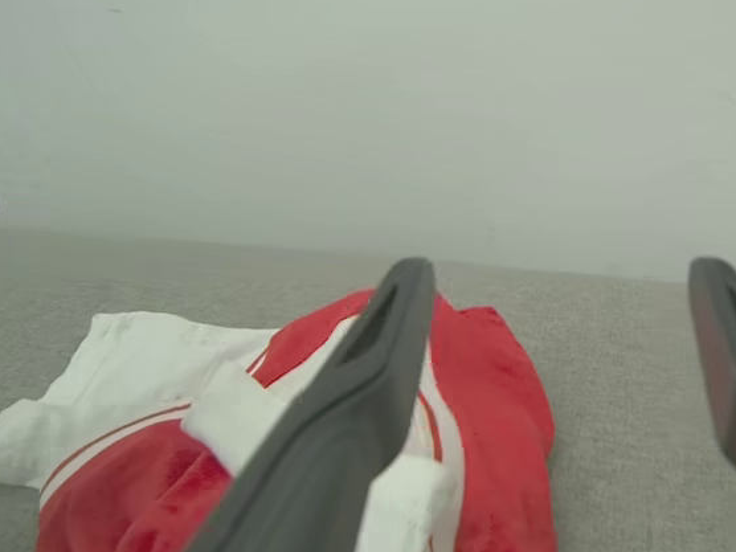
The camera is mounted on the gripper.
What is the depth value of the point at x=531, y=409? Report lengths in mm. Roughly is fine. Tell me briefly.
Looks like 278 millimeters.
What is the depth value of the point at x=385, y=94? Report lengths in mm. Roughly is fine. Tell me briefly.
Looks like 650 millimeters.
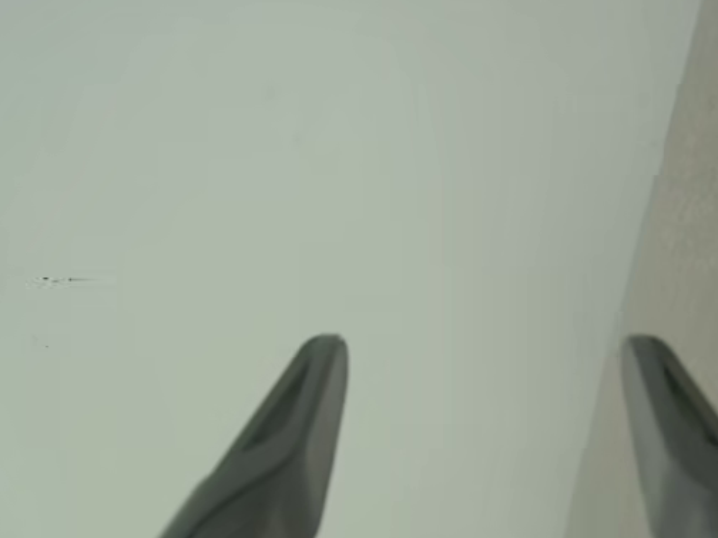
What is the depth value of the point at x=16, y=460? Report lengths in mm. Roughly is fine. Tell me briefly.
Looks like 873 millimeters.
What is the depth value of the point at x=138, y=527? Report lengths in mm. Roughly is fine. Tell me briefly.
Looks like 911 millimeters.
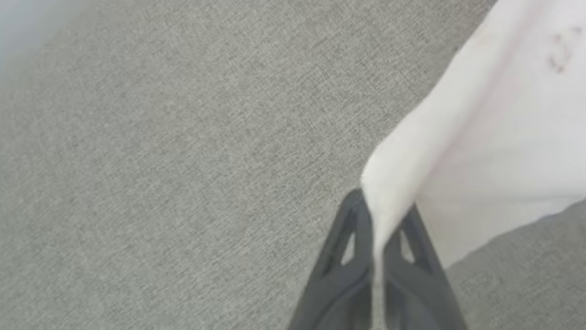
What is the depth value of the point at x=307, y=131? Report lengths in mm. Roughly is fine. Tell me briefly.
Looks like 208 millimeters.
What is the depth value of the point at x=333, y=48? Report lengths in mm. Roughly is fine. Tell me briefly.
Looks like 212 millimeters.
